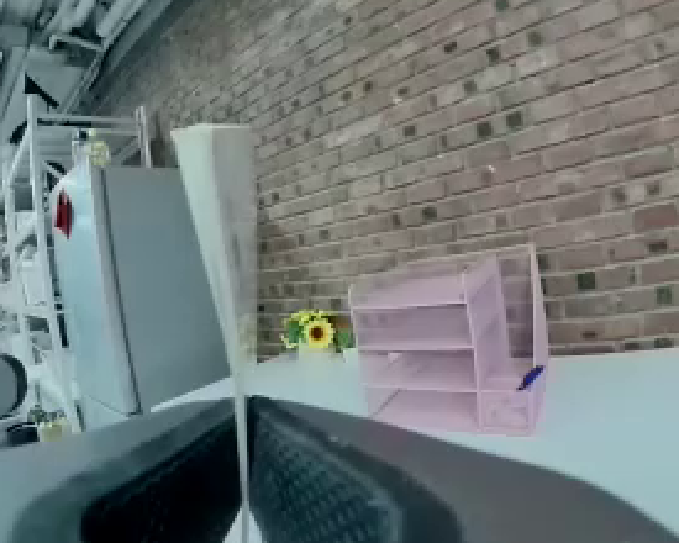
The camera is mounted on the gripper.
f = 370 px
Operator: What's the camera-distance offset of point (122, 95) beyond point (35, 107)? Give it in centimetres. A rough figure will do.
Robot: Roughly 69 centimetres
Operator: How far is point (556, 462) from me, looking through this camera? Give it in centimetres. A rough figure will do.
Robot: Roughly 52 centimetres
Operator: Next: point (109, 30) or point (70, 188), which is closer to the camera?
Robot: Point (70, 188)
Operator: What is the depth value of point (467, 124)? Give it in centimetres. A rough figure will do.
Robot: Roughly 92 centimetres
